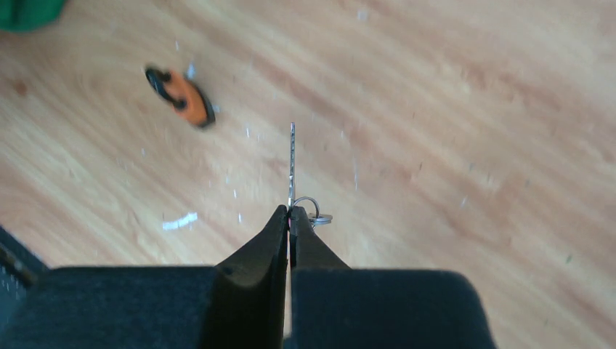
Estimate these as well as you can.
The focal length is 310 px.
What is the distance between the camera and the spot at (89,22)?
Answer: 0.296 m
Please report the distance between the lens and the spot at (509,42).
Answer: 0.258 m
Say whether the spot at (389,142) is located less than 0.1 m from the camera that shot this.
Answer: nope
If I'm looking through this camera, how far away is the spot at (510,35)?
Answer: 0.259 m
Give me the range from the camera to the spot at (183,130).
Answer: 0.282 m
